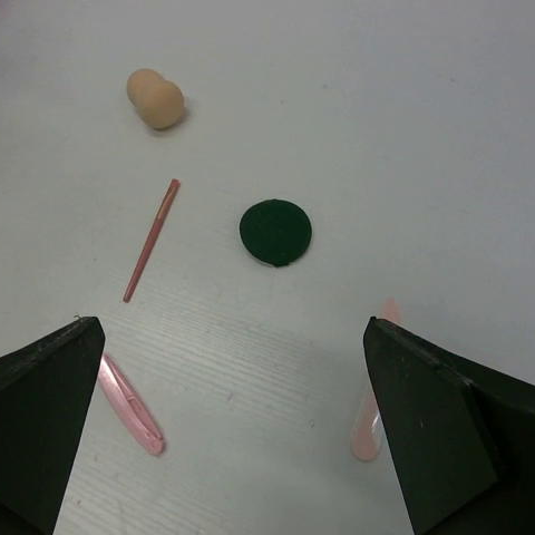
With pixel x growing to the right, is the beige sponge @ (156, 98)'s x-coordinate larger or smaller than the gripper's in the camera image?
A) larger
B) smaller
B) smaller
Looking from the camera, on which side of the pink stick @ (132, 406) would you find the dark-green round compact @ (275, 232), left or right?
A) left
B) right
B) right
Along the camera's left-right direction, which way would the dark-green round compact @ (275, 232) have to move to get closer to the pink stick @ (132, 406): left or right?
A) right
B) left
B) left
